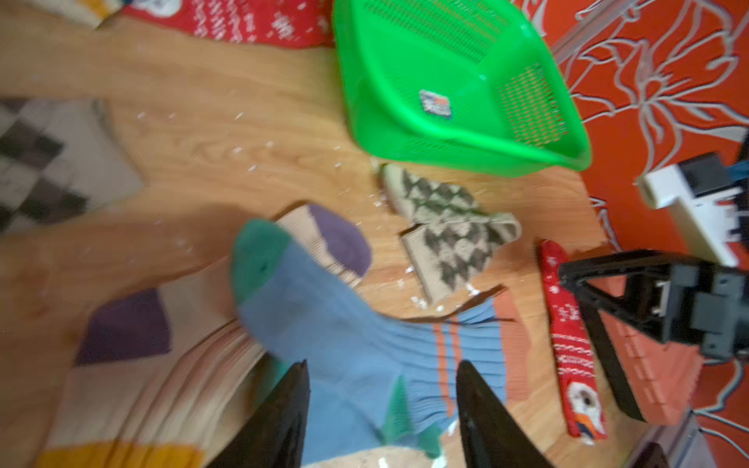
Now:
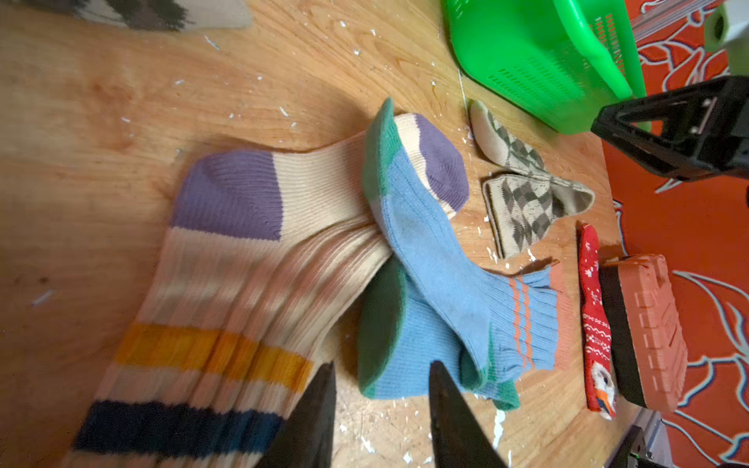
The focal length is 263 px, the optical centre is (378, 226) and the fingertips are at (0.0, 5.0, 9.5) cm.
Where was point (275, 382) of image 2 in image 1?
out of view
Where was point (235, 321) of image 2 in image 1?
[129, 429]
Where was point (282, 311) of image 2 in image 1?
[171, 412]
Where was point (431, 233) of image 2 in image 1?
[323, 309]
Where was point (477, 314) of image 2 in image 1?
[377, 374]
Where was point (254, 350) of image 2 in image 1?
[146, 450]
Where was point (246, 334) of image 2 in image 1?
[138, 438]
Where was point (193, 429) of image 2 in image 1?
out of view
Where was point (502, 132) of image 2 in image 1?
[422, 183]
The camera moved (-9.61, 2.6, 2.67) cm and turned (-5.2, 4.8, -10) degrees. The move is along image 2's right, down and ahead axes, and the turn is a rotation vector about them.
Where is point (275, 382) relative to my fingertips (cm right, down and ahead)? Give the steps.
Same point in image 1: out of view, so can't triangulate
Depth: about 10.4 cm
Right of the camera: about -4.1 cm
Down from the camera: about 5.8 cm
Offset = (right, down, depth) - fingertips = (-4.1, 5.8, 10.4) - (0.0, 5.0, 9.5) = (-4.1, 0.8, 0.9) cm
Between the fingers? maybe
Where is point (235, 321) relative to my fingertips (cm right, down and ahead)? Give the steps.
Same point in image 1: (129, 429)
Lens distortion: small
Corrected for the turn = (129, 429) rotated by (5.2, -4.8, 10) degrees = (69, 361)
Shift in x = 69 - 235 = -166 px
Pixels from centre = 69 - 378 = -309 px
Depth = (focal length * move right - pixels from centre * move ahead) / shift = (263 * (-9.61) - (-309) * 2.67) / (-166) = (-2527.43 - (-825.03)) / (-166) = -1702.4 / (-166) = 10.3 cm
Right of the camera: about -5.7 cm
Down from the camera: about 3.5 cm
Offset = (right, down, depth) - fingertips = (-5.7, 3.5, 10.3) - (0.0, 5.0, 9.5) = (-5.7, -1.5, 0.8) cm
Between the fingers? no
